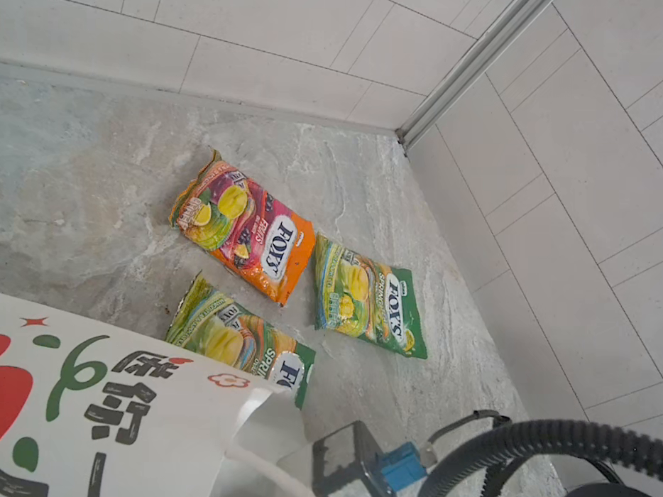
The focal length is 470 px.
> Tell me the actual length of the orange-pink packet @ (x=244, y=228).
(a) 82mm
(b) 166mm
(b)
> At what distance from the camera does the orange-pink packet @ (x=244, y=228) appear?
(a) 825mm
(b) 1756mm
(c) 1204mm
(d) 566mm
(d)
